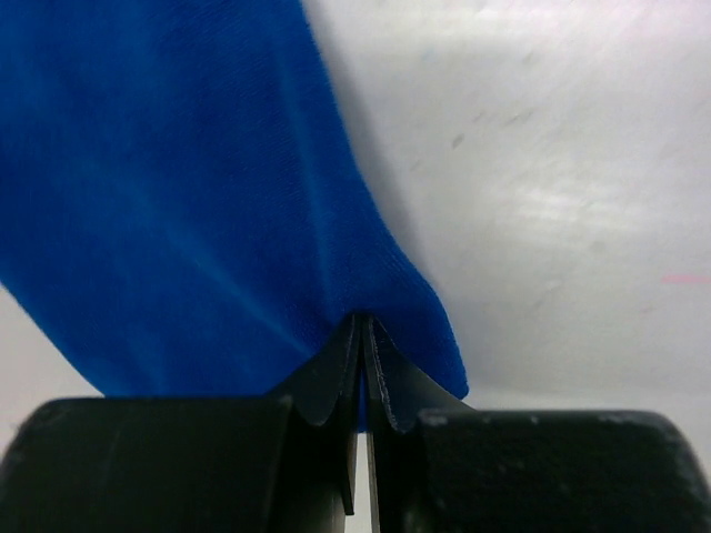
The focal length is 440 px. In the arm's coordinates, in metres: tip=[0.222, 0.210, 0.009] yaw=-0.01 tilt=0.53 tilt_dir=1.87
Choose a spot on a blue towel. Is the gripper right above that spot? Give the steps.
Blue towel: at (193, 232)
Spot straight below the gripper: (360, 325)
Error right in the picture ≈ -0.053 m
Error up in the picture ≈ 0.032 m
Picture right, in the arm's axes = (cos(yaw), sin(yaw)) = (cos(-0.01), sin(-0.01)) = (1.000, -0.010)
Picture up, in the arm's axes = (-sin(yaw), cos(yaw)) = (0.010, 1.000)
Move = error right · picture right + error up · picture up = -0.053 · (1.000, -0.010) + 0.032 · (0.010, 1.000) = (-0.053, 0.033) m
Goal = tip + move = (0.222, 0.210) + (-0.053, 0.033) = (0.169, 0.243) m
Length of the move = √((-0.053)² + 0.033²) = 0.062 m
Lined up (within 0.02 m)? 0.062 ≥ 0.02, so no
